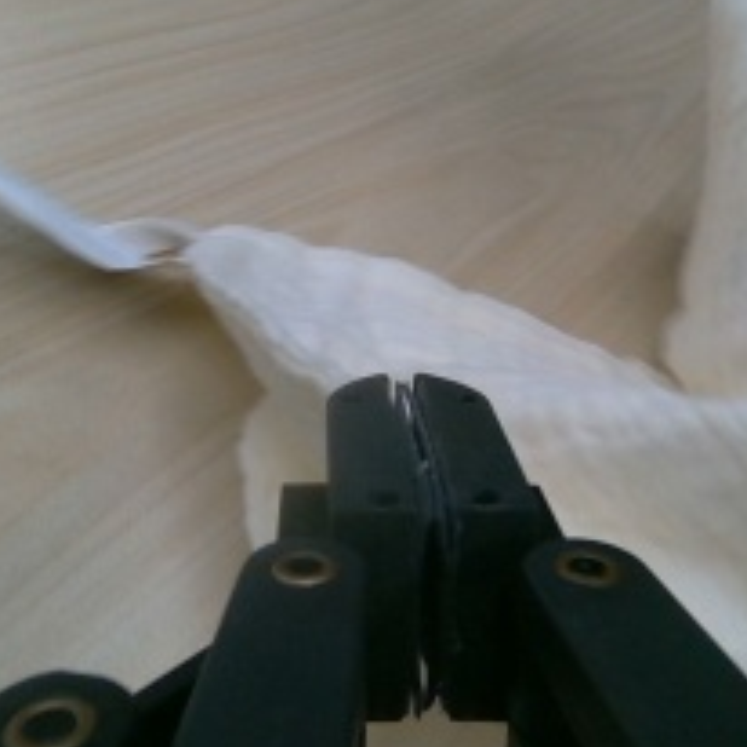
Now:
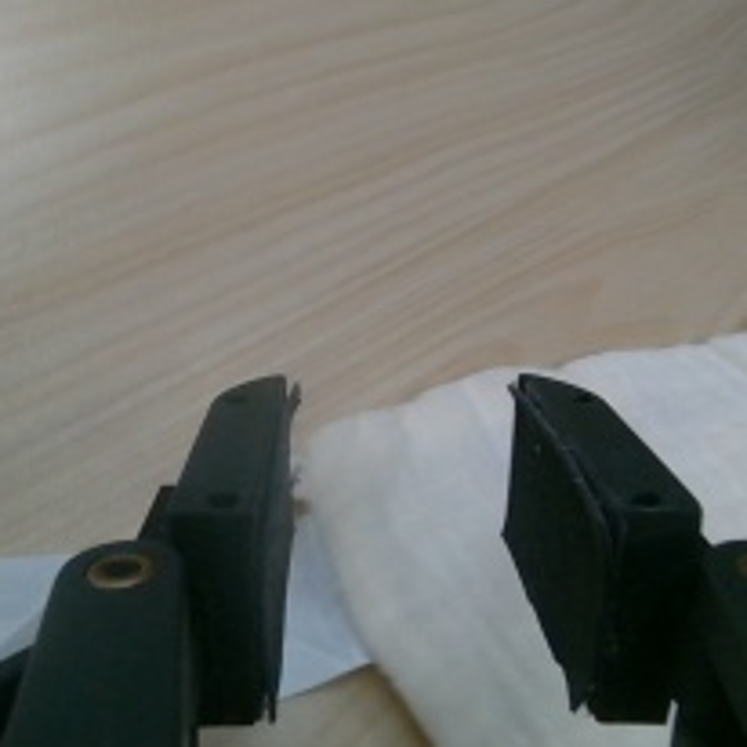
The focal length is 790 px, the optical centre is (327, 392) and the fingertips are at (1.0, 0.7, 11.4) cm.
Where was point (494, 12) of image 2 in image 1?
[275, 16]
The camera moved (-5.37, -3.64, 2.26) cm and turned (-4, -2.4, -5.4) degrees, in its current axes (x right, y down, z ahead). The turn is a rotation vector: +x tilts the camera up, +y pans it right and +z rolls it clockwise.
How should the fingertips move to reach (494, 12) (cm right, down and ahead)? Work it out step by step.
Match in image 1: (275, 16)
Lens distortion: small
With the camera's turn undone = (275, 16) rotated by (4, 2.4, 5.4) degrees = (346, -55)
Shift in x = 346 - 494 = -148 px
Pixels from centre = 346 - 327 = 19 px
Depth = (focal length * move right - pixels from centre * move ahead) / shift = (790 * (-5.37) - 19 * 2.26) / (-148) = (-4242.3 - 42.94) / (-148) = -4285.24 / (-148) = 29.0 cm
Right of the camera = (x - centre x) * depth / focal length = (494 - 327) * 29.0 / 790 = 6.1 cm
Down from the camera = (y - centre y) * depth / focal length = (12 - 392) * 29.0 / 790 = -13.9 cm
Offset = (right, down, depth) - fingertips = (6.1, -13.9, 29.0) - (1.0, 0.7, 11.4) = (5.1, -14.6, 17.6) cm
Between the fingers? no
